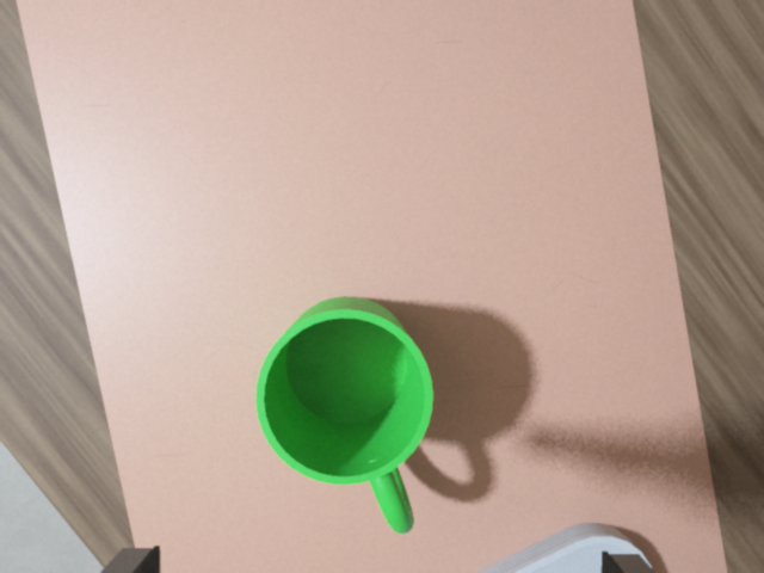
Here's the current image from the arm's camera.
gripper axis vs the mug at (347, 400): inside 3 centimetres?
Yes.

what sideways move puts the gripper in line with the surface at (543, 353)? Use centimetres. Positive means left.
-8.1

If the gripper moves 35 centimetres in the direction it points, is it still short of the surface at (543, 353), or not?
No.

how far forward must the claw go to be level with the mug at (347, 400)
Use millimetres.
172

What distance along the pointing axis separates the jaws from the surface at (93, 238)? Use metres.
0.170

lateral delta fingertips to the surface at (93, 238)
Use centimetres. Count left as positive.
13.9

